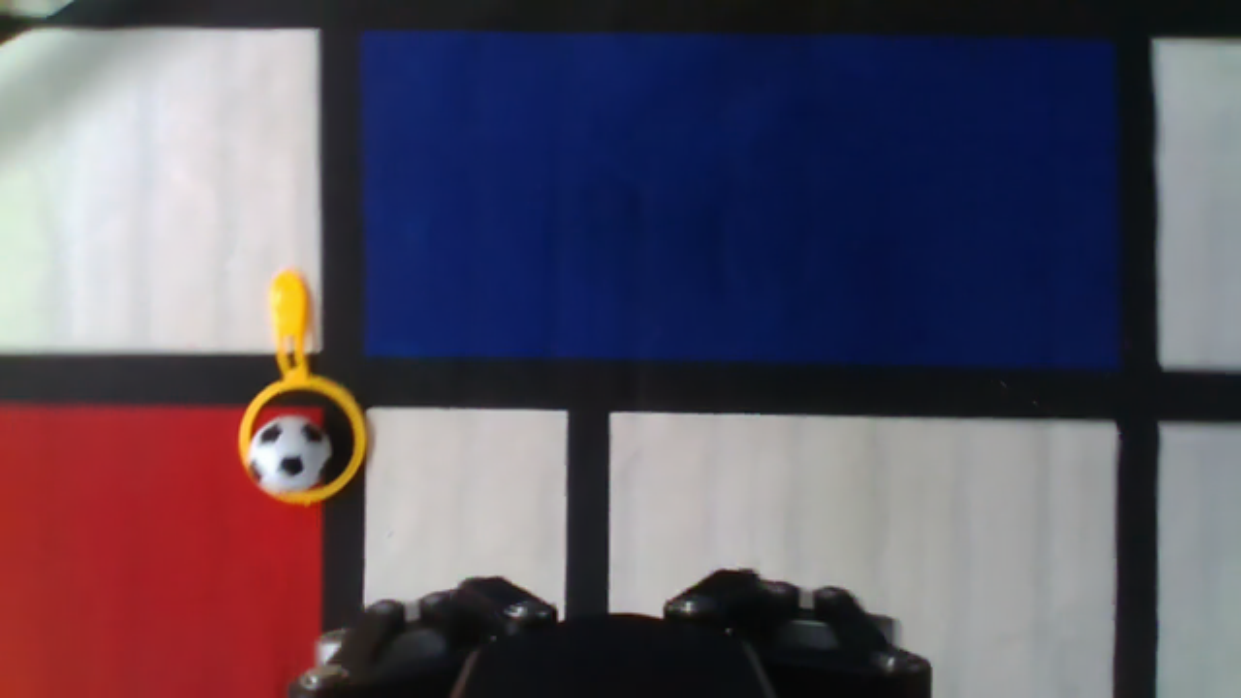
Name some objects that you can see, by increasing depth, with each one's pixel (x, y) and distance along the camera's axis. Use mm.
1. small soccer ball: [287, 454], 394 mm
2. yellow plastic ring: [330, 390], 425 mm

